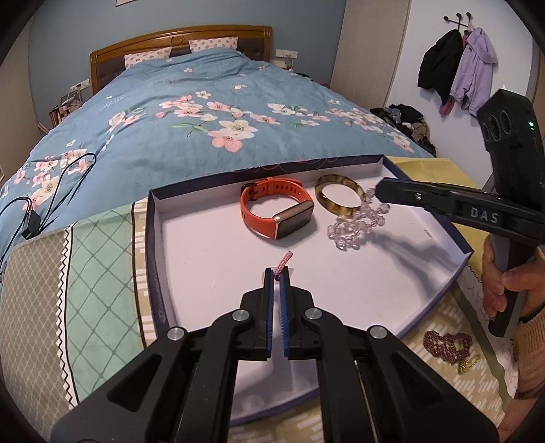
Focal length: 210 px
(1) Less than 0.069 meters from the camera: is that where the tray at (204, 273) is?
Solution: No
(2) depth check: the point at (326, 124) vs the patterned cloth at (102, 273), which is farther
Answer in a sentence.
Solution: Given the point at (326, 124) and the patterned cloth at (102, 273), the farther one from the lens is the point at (326, 124).
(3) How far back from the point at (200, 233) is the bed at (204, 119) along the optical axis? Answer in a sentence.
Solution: Seen from the camera, the bed at (204, 119) lies further off than the point at (200, 233) by about 0.267 meters.
